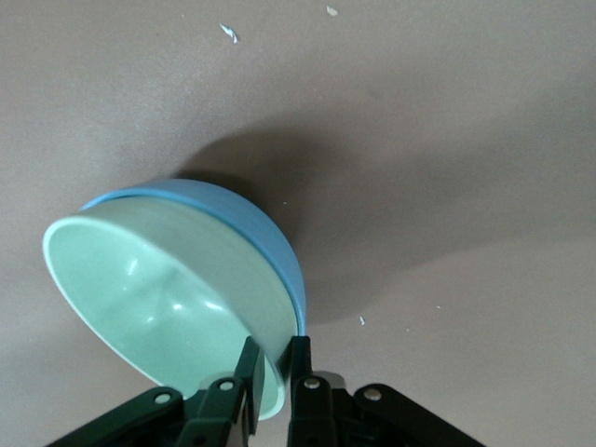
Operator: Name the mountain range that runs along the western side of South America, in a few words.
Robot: The Andes
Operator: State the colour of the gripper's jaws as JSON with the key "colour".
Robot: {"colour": "black"}
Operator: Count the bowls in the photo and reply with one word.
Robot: Two
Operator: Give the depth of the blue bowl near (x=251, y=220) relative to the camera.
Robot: About 6.4 in.
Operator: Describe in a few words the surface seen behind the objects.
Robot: A plain, greyish-beige surface
